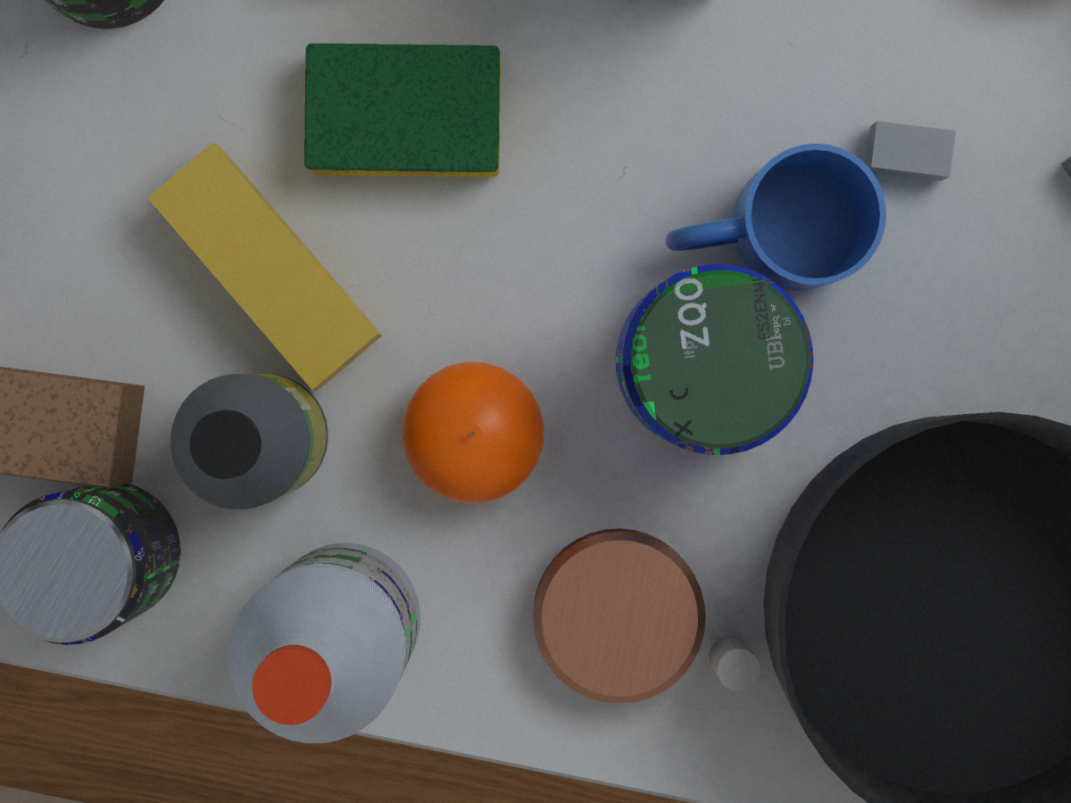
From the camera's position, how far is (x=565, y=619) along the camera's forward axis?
1.312 m

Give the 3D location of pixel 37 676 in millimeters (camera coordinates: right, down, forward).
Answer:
(-367, 203, 1967)

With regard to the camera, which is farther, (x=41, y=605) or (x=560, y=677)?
(x=560, y=677)

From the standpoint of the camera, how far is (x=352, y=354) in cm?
130.4

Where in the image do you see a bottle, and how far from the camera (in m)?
(248, 439), 1.163 m

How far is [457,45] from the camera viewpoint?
1.307m

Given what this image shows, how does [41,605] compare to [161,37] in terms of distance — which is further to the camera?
[161,37]

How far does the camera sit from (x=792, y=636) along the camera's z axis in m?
1.343

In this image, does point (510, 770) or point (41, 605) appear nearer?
point (41, 605)

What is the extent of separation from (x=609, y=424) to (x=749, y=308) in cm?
16.0

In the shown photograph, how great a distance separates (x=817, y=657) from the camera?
1.343m

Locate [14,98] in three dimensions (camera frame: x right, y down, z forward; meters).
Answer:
(-0.263, -0.153, 1.345)

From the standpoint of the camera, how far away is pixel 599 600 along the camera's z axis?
1312 mm

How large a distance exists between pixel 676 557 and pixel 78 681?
780 millimetres

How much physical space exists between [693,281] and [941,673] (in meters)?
0.269

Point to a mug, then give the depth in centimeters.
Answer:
[801,219], 134.1 centimeters

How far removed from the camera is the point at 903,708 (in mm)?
1343

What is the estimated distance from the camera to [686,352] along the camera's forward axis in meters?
1.208

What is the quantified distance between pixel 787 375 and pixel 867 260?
86 mm
